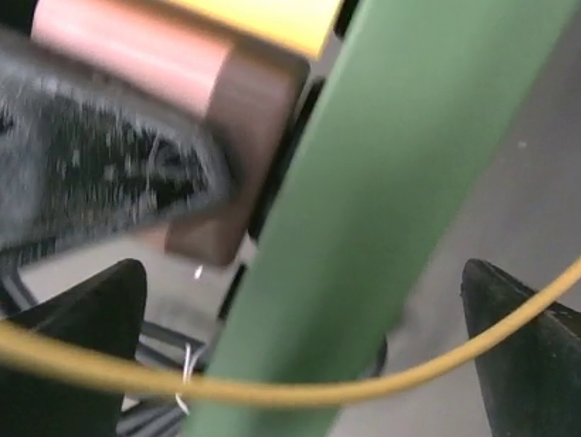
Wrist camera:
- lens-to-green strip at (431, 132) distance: 9 cm
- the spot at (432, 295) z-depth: 21 cm
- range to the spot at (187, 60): 9 cm
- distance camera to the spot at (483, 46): 8 cm
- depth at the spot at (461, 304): 13 cm
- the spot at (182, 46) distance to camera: 9 cm
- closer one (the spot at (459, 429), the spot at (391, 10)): The spot at (391, 10)
